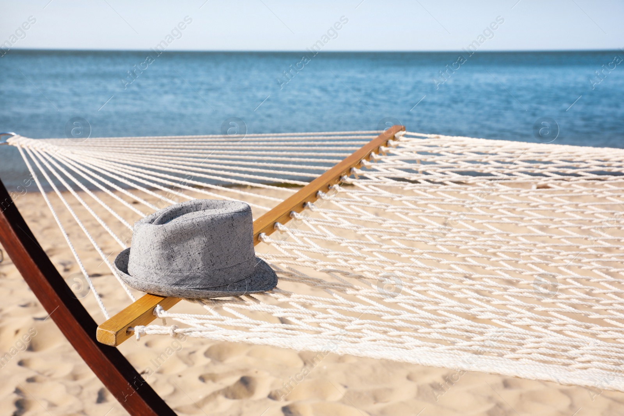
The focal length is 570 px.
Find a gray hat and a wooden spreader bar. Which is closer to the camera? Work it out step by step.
Gray hat: at (195, 252), depth ~ 93.0 cm
Wooden spreader bar: at (261, 225), depth ~ 124.5 cm
Compare the depths: 93.0 < 124.5
Answer: gray hat
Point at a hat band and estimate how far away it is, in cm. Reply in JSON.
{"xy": [195, 276], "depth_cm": 93.5}
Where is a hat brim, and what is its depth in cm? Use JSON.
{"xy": [233, 289], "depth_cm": 96.0}
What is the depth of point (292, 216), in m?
1.335
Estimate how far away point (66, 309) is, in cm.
98.0
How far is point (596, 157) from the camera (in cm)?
152.8
